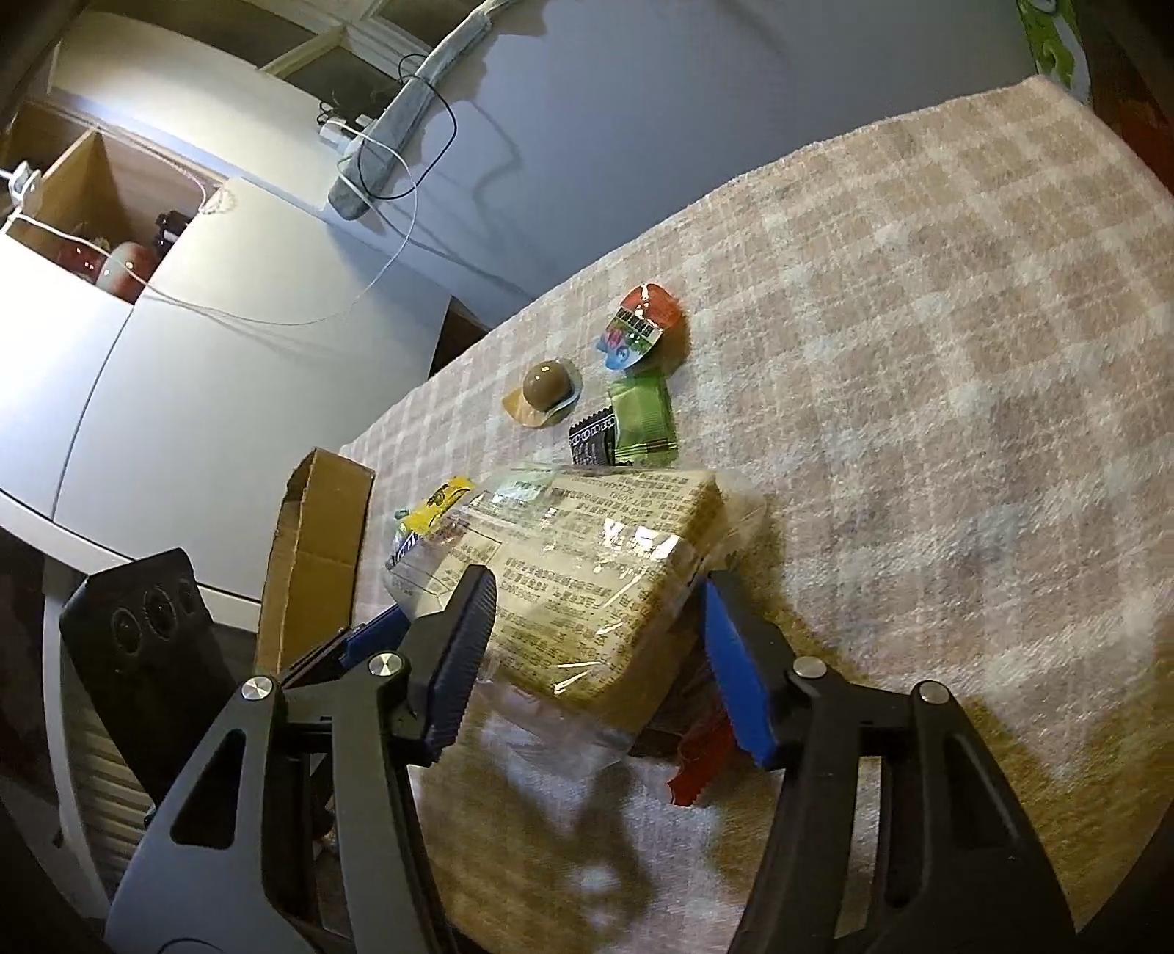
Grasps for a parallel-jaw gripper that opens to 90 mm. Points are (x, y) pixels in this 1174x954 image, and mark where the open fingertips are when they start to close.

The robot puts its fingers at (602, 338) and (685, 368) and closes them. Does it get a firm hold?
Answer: Yes

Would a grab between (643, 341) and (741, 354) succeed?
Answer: No

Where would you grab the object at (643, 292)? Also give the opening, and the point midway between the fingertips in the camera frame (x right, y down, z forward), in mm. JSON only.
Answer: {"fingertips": [[606, 414], [678, 262]], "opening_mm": 85, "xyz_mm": [26, -60, 203]}

